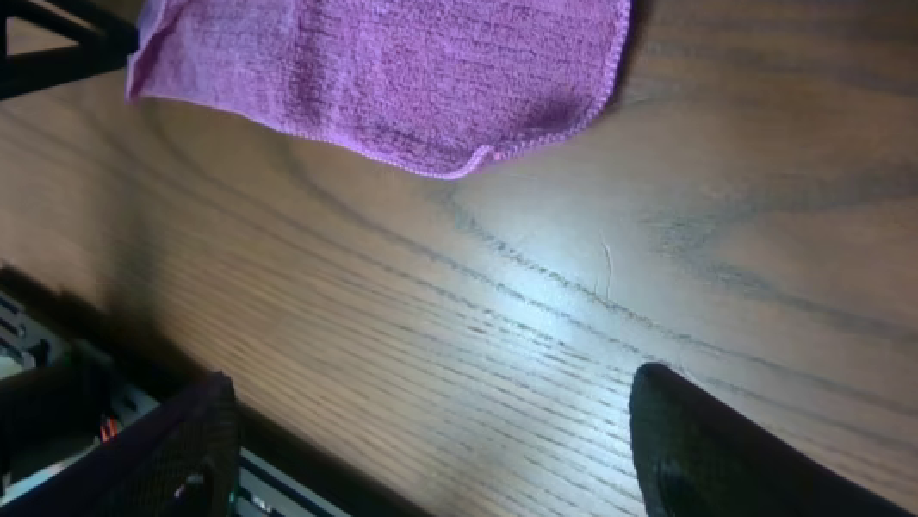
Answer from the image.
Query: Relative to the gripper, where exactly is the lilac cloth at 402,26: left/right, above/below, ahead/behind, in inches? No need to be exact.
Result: left: 0, up: 2, forward: 6
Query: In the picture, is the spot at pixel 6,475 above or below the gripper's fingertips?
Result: below
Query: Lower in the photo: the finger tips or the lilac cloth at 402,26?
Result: the finger tips
